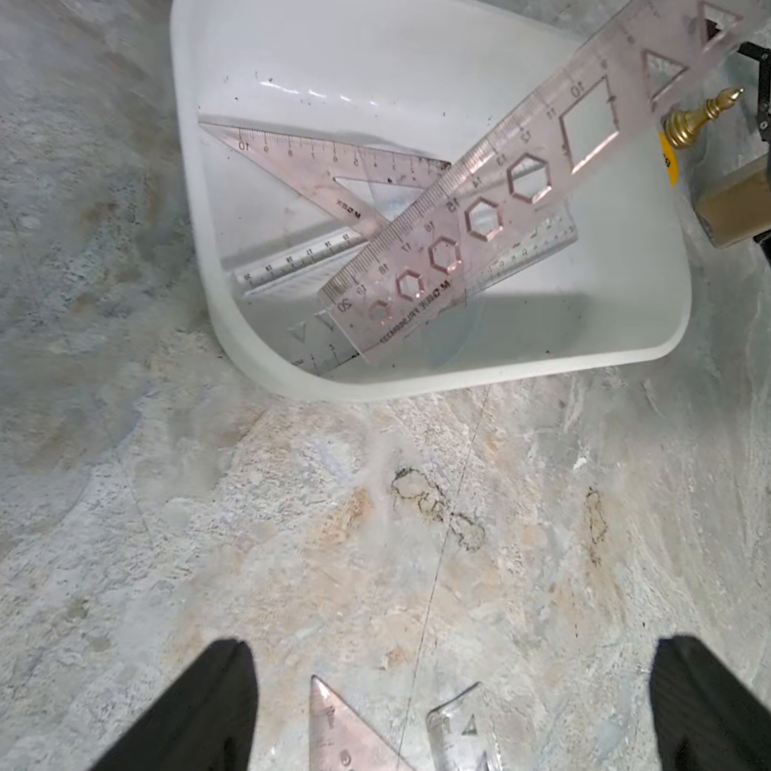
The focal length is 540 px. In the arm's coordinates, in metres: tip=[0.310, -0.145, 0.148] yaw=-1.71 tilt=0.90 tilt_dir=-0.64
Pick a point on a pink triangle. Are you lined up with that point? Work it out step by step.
Pink triangle: pixel (352, 760)
Going straight down, the gripper lands at: (269, 592)
Error right in the image ≈ 0.038 m
Error up in the image ≈ -0.061 m
Image right, in the arm's axes = (cos(yaw), sin(yaw)) = (cos(-1.71), sin(-1.71)) = (-0.139, -0.990)
Image up, in the arm's axes = (-sin(yaw), cos(yaw)) = (0.990, -0.139)
Move = error right × image right + error up × image up = 0.038 × (-0.139, -0.990) + (-0.061) × (0.990, -0.139) = (-0.066, -0.029) m
Goal = tip + move = (0.310, -0.145) + (-0.066, -0.029) = (0.244, -0.174) m
Distance to move = √((-0.066)² + (-0.029)²) = 0.072 m
Lined up (within 0.02 m)? 0.072 ≥ 0.02, so no
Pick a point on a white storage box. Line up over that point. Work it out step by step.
White storage box: pixel (189, 110)
Going straight down, the gripper lands at: (269, 592)
Error right in the image ≈ -0.053 m
Error up in the image ≈ 0.137 m
Image right, in the arm's axes = (cos(yaw), sin(yaw)) = (cos(-1.71), sin(-1.71)) = (-0.139, -0.990)
Image up, in the arm's axes = (-sin(yaw), cos(yaw)) = (0.990, -0.139)
Move = error right × image right + error up × image up = -0.053 × (-0.139, -0.990) + 0.137 × (0.990, -0.139) = (0.143, 0.033) m
Goal = tip + move = (0.310, -0.145) + (0.143, 0.033) = (0.453, -0.112) m
Distance to move = √(0.143² + 0.033²) = 0.147 m
Already lined up (within 0.02 m)? 0.147 ≥ 0.02, so no
